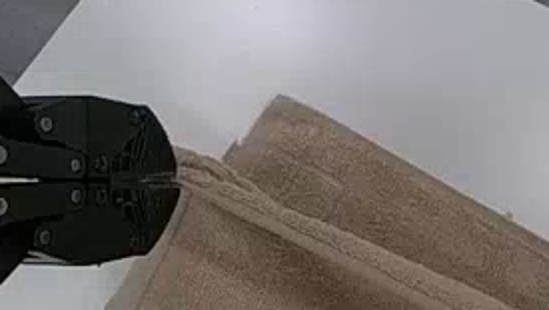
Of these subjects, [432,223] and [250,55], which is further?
[250,55]

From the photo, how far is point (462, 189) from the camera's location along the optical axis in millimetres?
272

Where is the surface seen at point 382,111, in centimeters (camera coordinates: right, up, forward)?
(7.4, 3.0, 29.0)

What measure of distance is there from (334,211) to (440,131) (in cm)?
9.3

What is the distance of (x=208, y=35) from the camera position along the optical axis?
310 mm

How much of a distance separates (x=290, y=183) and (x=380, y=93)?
0.296 ft

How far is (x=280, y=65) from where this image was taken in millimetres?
302

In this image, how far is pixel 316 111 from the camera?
0.288 meters

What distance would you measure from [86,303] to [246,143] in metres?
0.133

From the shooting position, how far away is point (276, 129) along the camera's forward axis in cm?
28.3

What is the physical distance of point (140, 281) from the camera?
26.0cm

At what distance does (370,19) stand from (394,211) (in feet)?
0.462

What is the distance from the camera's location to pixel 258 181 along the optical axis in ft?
0.887

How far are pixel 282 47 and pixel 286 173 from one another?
0.093 m

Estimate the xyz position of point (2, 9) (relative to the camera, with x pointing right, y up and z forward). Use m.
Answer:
(-0.771, 0.415, 1.346)

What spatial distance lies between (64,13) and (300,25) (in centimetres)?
122.5

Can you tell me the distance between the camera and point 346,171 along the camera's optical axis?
0.273m

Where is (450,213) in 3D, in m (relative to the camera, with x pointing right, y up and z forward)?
(0.112, -0.037, 0.264)

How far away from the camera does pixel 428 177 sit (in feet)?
0.896

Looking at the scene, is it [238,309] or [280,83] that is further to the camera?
[280,83]
